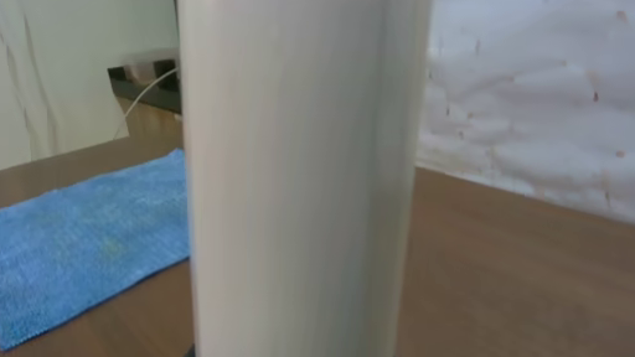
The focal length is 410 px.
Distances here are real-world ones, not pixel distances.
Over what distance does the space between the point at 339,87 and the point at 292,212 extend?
1.8cm

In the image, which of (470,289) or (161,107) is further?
(161,107)

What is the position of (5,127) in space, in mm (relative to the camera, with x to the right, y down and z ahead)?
(-1049, -174, 1281)

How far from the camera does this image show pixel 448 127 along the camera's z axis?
511 mm

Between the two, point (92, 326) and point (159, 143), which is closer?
point (92, 326)

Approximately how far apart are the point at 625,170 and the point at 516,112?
0.110m

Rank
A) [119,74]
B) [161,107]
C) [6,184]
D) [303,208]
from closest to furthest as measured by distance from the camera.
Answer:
1. [303,208]
2. [6,184]
3. [161,107]
4. [119,74]

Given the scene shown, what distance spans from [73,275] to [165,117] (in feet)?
2.905

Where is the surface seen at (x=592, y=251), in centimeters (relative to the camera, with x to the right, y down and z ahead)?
(23.4, 6.3, 36.3)

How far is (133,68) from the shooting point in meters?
1.521

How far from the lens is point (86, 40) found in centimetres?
141.7

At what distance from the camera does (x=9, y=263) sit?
14.96 inches

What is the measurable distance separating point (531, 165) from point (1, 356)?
51.2 cm

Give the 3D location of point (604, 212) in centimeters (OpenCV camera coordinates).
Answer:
(27.6, 3.4, 41.3)

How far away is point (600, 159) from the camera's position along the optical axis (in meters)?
0.404

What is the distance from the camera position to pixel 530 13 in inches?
16.37

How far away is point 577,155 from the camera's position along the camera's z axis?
418mm

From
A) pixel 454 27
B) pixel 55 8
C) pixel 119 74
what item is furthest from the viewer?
pixel 119 74

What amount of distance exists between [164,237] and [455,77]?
1.223ft

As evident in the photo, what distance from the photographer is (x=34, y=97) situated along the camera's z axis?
4.352ft

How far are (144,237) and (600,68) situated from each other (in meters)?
0.465

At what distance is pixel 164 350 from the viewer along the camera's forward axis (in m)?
0.276

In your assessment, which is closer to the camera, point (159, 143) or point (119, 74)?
point (159, 143)
